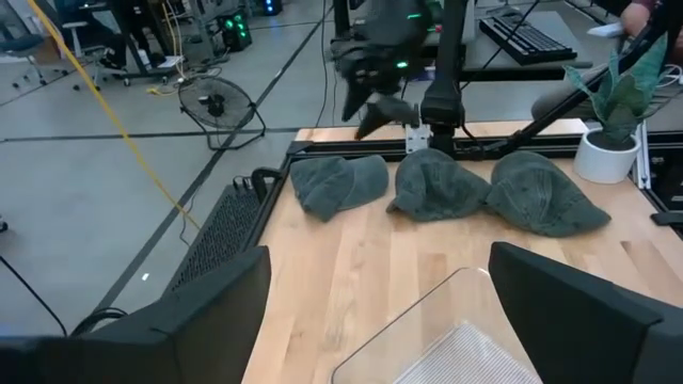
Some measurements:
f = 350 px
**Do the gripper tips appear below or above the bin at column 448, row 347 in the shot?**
above

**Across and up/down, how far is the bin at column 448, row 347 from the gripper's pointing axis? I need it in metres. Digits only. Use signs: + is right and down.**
[0.131, 0.299]

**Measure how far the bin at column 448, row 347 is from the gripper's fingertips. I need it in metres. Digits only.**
0.426

